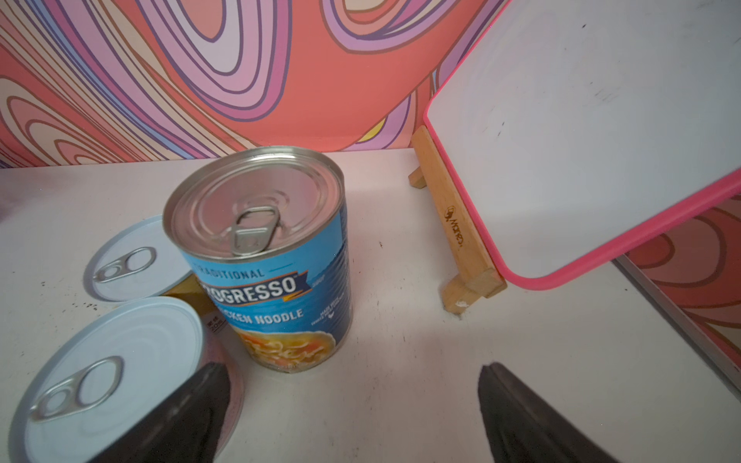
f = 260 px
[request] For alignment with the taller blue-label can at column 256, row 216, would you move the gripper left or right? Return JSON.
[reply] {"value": "left"}
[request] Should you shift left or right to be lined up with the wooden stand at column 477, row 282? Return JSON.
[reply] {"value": "right"}
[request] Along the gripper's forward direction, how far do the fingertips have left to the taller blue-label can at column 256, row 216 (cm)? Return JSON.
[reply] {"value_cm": 5.1}
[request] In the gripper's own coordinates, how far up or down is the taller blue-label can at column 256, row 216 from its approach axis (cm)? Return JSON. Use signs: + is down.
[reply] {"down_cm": -3.8}
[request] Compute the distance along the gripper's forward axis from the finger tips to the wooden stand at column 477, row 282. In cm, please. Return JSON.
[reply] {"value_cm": 7.0}
